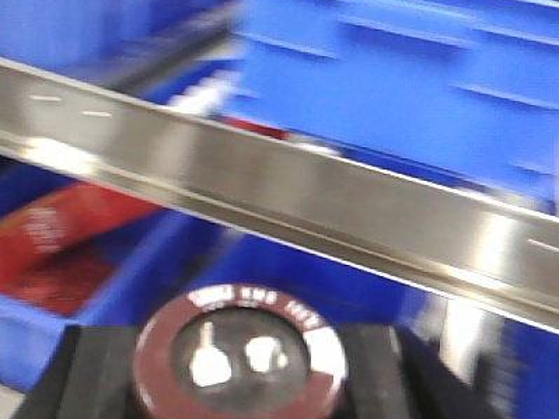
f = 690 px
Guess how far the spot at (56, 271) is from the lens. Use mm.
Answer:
About 1067 mm.
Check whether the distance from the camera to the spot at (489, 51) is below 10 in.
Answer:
No.
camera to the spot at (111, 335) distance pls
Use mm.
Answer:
About 106 mm.
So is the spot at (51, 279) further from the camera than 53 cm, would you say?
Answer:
Yes.
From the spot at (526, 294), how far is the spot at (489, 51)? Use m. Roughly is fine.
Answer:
About 0.20 m.
